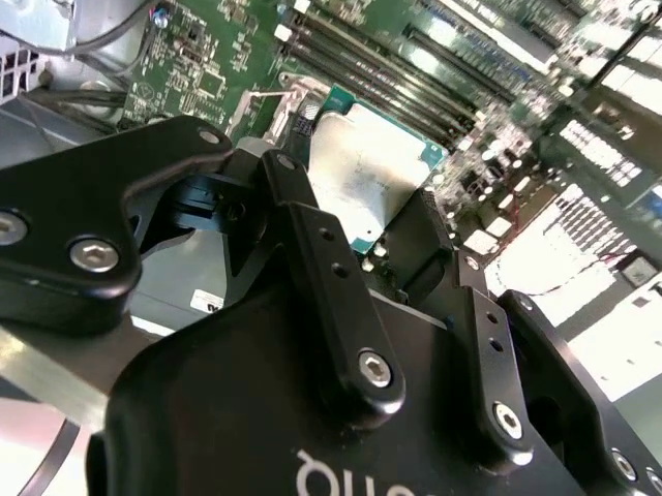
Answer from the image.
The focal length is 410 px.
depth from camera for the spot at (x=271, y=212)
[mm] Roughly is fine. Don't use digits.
One hundred one millimetres.
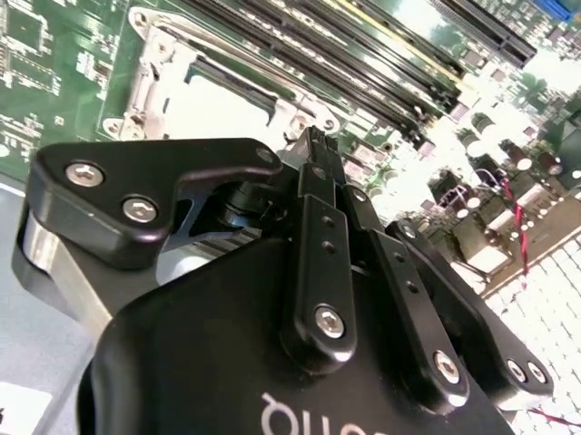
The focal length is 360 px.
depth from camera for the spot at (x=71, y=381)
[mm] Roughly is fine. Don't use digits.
One hundred fifty-five millimetres.
